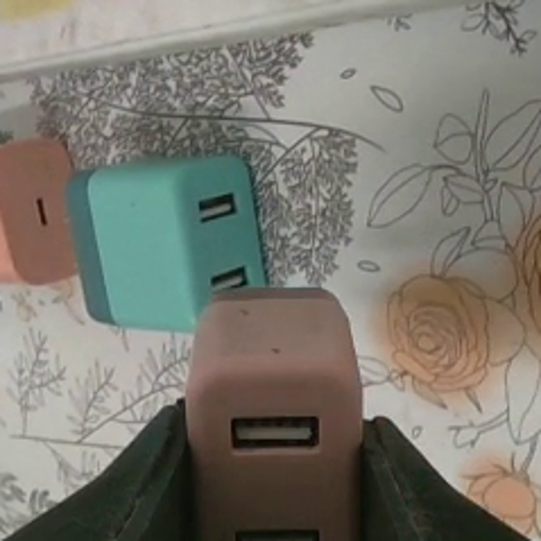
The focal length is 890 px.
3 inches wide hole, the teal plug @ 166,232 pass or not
yep
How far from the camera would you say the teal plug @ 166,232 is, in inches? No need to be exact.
It's 8 inches away.
